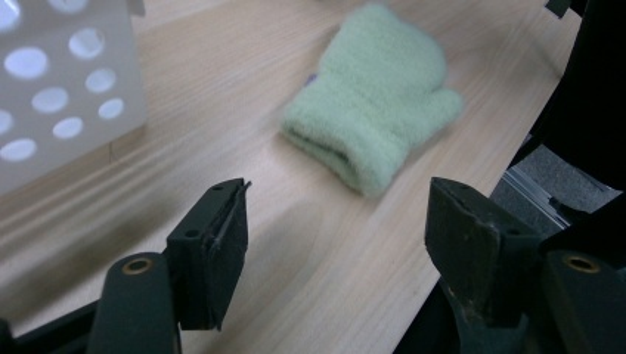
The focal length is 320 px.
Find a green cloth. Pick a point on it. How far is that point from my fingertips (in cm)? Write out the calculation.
Where the fingertips would meet: at (340, 198), depth ≈ 11.4 cm
Green cloth: at (374, 106), depth ≈ 16.1 cm
Ahead = object depth − fingertip depth = 16.1 − 11.4 = 4.7 cm
Right of the fingertips ≈ 2.1 cm
Down from the fingertips ≈ -4.3 cm
Straight-line distance = √(ahead² + right² + down²) = √(4.7² + 2.1² + (-4.3)²) = 6.7 cm
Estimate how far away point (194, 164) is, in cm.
13.9
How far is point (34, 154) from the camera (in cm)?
10.6
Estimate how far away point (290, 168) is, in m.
0.152
